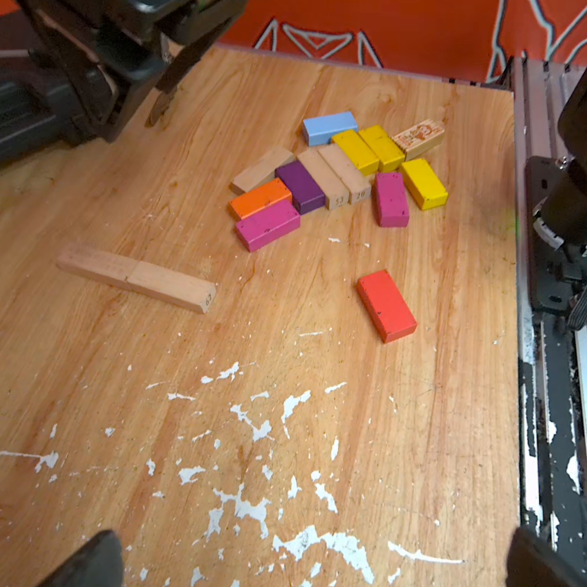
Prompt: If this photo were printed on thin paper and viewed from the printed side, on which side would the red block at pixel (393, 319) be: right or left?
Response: Right.

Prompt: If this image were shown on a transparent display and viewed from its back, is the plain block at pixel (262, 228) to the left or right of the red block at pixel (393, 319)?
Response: Right.

